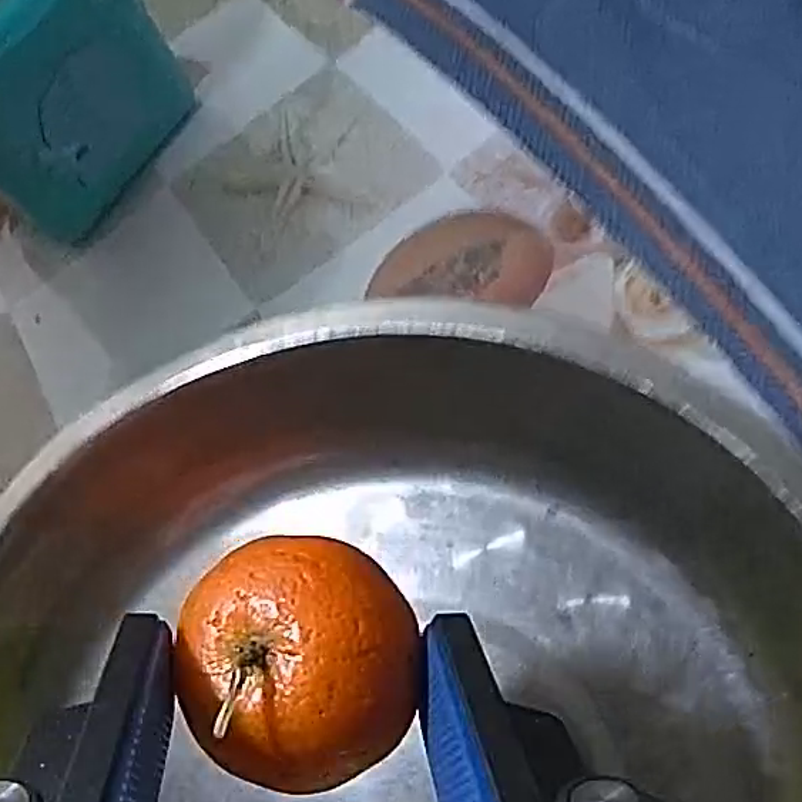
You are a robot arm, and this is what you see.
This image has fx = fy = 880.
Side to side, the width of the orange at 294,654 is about 0.032 m.
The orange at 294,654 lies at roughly 0.107 m from the camera.
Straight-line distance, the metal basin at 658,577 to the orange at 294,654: 0.106 m.
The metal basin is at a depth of 0.177 m.
